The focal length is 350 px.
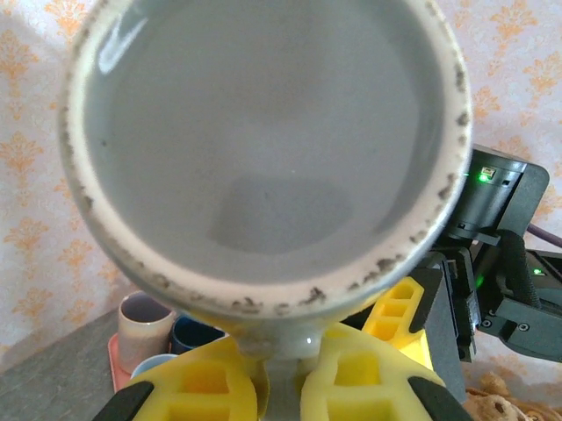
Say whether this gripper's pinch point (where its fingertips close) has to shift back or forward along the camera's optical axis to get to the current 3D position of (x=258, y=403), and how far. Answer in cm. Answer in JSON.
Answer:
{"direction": "back", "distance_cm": 2.6}

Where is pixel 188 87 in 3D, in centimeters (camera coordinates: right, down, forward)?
(-1.6, -2.3, 6.3)

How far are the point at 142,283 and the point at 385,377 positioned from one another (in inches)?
1.82

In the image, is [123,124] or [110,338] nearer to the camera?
[123,124]

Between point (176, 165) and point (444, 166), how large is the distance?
0.147 ft

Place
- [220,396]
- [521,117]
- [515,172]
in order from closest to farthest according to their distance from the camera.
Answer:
[220,396] → [515,172] → [521,117]

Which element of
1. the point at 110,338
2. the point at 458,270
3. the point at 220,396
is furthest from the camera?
the point at 110,338

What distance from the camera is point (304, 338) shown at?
0.06 meters

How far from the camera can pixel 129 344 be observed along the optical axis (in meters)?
0.55

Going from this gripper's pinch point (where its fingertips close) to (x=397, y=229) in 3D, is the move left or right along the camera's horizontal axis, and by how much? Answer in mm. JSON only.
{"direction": "right", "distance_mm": 18}

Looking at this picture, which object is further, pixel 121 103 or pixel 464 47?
pixel 464 47

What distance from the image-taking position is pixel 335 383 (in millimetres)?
72

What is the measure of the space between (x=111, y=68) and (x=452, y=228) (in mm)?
237

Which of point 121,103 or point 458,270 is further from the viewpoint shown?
point 458,270

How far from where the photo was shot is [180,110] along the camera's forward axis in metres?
0.06

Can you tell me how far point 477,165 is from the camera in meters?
0.22

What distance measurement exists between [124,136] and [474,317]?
7.51 inches

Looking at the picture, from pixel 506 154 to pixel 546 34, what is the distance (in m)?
0.42

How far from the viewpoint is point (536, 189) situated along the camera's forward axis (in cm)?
22.4

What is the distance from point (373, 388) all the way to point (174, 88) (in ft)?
0.21

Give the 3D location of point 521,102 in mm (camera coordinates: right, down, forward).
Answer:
(383, -171, 536)

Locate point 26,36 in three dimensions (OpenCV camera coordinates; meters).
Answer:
(-0.310, -0.217, 0.424)

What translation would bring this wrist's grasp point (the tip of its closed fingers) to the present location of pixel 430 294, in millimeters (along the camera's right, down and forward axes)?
(64, 1, 53)

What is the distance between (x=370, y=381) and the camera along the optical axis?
2.74 inches

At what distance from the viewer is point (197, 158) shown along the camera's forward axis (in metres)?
0.06

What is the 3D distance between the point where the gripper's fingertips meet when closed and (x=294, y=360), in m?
0.03

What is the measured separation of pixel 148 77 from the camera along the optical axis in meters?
0.06
